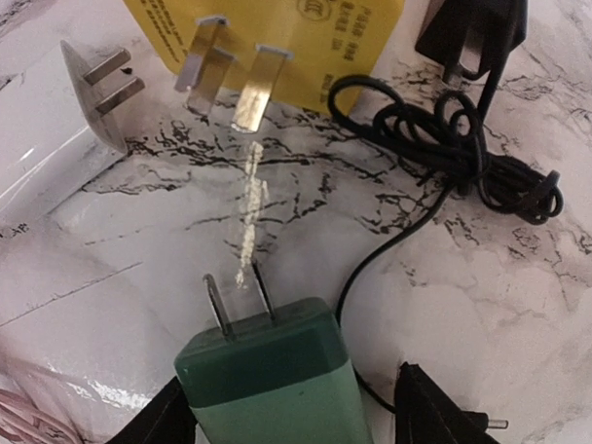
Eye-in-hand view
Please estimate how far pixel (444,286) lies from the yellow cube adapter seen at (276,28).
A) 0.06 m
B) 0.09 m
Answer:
B
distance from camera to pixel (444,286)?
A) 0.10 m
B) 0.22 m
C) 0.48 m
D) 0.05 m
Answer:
A
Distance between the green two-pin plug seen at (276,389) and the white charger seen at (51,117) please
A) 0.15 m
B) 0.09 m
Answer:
B
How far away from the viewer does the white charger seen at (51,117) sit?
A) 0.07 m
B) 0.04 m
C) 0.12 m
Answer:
A
